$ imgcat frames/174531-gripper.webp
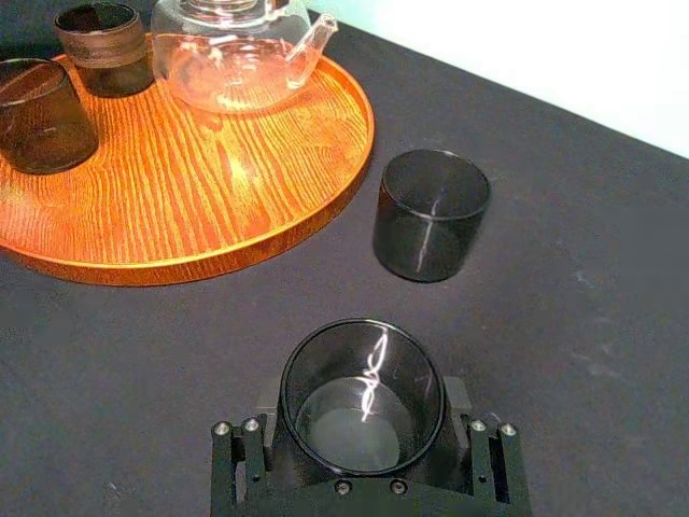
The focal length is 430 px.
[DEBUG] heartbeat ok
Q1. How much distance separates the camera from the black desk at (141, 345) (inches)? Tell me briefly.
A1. 9.4 in from the camera.

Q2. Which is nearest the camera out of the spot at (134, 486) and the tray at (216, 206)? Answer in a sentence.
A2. The nearer one is the spot at (134, 486).

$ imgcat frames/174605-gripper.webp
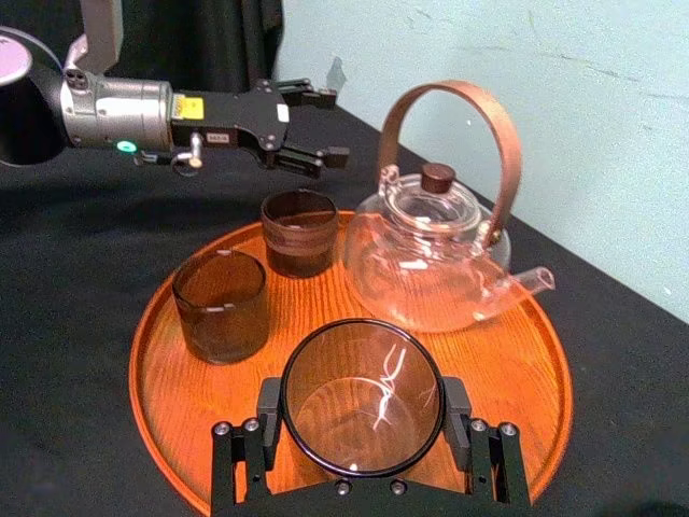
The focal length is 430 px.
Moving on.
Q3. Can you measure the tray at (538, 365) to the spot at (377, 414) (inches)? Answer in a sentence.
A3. The distance is about 7.6 in.

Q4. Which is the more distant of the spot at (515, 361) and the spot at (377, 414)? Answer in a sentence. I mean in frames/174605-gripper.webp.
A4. The spot at (515, 361) is farther.

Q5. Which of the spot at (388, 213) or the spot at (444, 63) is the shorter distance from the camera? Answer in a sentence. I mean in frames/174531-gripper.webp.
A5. It's the spot at (388, 213).

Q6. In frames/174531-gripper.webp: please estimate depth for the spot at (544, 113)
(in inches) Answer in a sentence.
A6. The camera is 16.2 in from the spot at (544, 113).

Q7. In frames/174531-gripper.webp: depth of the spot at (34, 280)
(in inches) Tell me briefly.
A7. Somewhere near 10.3 in.

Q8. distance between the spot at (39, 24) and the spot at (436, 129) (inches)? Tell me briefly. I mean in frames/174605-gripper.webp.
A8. roughly 31.2 in

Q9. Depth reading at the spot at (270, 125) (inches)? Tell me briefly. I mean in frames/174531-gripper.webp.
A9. Around 14.8 in.

